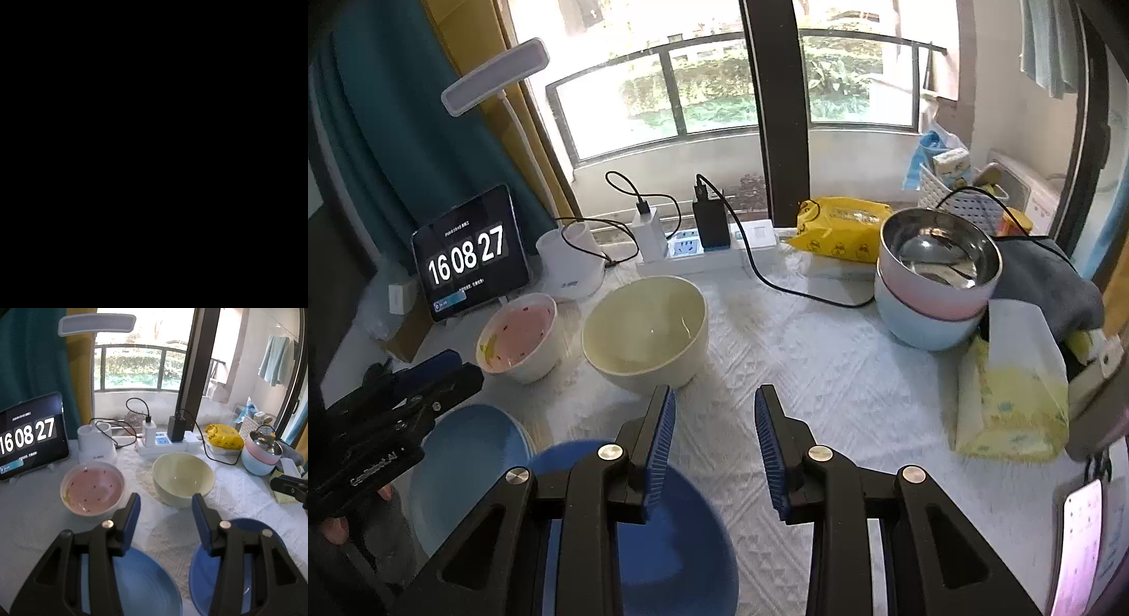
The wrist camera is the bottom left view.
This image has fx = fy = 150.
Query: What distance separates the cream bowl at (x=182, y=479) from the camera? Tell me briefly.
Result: The cream bowl at (x=182, y=479) has a depth from the camera of 12.8 in.
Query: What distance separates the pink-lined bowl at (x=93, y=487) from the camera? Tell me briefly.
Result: The pink-lined bowl at (x=93, y=487) has a depth from the camera of 11.2 in.
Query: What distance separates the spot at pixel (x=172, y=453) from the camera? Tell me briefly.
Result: The spot at pixel (x=172, y=453) has a depth from the camera of 11.9 in.
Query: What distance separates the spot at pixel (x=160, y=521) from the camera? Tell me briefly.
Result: The spot at pixel (x=160, y=521) has a depth from the camera of 10.0 in.
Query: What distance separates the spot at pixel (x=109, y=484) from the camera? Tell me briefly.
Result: The spot at pixel (x=109, y=484) has a depth from the camera of 11.3 in.
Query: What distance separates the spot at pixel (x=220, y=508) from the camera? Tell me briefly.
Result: The spot at pixel (x=220, y=508) has a depth from the camera of 11.1 in.
